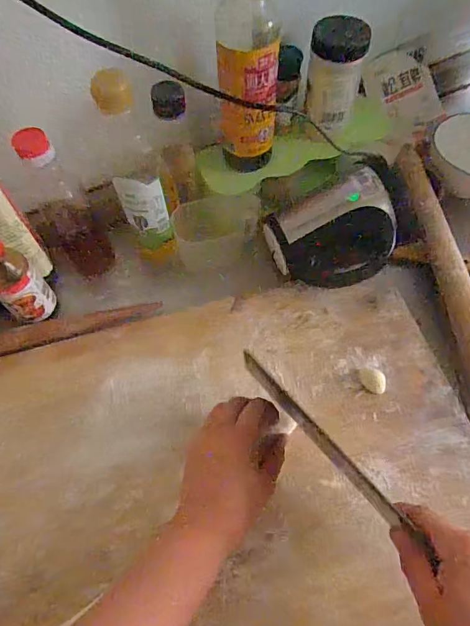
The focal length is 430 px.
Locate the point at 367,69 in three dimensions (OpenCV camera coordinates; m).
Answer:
(0.190, -0.350, 0.615)

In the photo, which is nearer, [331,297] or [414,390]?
[414,390]

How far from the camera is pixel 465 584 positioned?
26.7cm

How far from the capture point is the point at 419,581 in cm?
28.6

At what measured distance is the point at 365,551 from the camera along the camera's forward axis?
0.388 meters

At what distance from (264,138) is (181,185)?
113mm

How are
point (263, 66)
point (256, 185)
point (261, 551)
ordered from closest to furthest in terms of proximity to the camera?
point (261, 551) → point (263, 66) → point (256, 185)

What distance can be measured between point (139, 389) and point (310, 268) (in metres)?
0.238

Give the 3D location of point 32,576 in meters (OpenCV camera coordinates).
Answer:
(-0.178, 0.231, 0.376)

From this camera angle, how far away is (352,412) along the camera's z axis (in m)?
0.444

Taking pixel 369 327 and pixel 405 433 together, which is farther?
pixel 369 327

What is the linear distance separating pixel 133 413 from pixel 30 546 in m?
0.146

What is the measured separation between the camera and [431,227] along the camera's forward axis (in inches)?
20.97

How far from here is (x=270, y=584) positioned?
0.377 m

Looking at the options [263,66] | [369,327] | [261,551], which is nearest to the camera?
[261,551]

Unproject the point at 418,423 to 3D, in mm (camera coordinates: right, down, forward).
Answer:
(188, 114, 439)

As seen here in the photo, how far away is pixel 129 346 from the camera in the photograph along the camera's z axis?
1.580 ft

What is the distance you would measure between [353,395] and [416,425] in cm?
6.8

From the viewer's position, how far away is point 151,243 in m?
0.513

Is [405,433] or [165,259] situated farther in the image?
[165,259]

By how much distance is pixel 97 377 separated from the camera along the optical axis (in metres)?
0.467

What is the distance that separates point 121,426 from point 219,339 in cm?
13.9

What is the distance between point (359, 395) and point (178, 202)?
309 mm
